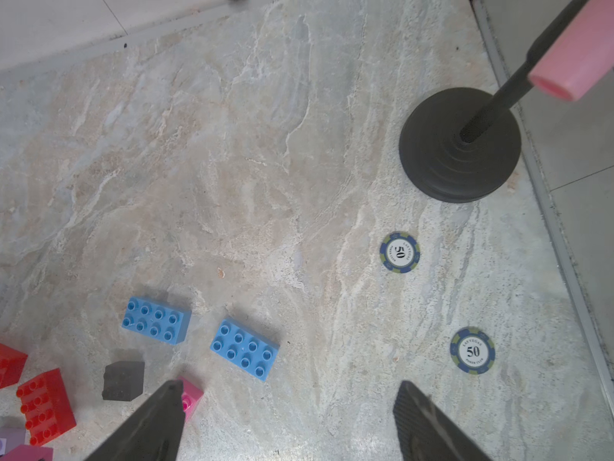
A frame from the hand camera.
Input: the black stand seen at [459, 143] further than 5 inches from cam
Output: yes
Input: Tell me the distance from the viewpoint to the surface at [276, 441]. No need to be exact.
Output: 10 inches
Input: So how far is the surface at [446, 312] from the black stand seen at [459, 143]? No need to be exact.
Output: 6 inches
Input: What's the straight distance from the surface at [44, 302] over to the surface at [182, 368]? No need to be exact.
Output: 7 inches
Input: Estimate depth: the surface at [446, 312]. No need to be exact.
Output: 11 inches
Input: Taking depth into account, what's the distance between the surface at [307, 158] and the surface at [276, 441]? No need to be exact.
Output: 11 inches
